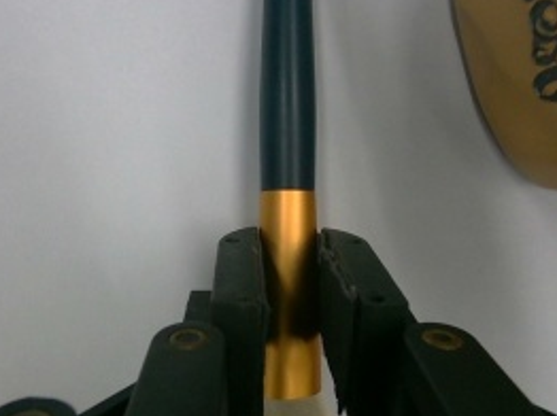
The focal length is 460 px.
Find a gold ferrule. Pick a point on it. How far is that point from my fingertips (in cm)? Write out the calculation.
Where the fingertips would meet: at (286, 266), depth: about 11.2 cm
Gold ferrule: at (285, 204), depth: about 8.4 cm
Ahead = object depth - fingertip depth = 8.4 - 11.2 = -2.8 cm
Right of the fingertips: about -0.2 cm
Down from the fingertips: about -1.3 cm
Distance = sqrt(ahead^2 + right^2 + down^2) = sqrt((-2.8)^2 + (-0.2)^2 + (-1.3)^2) = 3.1 cm
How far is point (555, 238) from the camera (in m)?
0.124
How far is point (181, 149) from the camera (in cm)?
11.1
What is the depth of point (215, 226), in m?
0.113
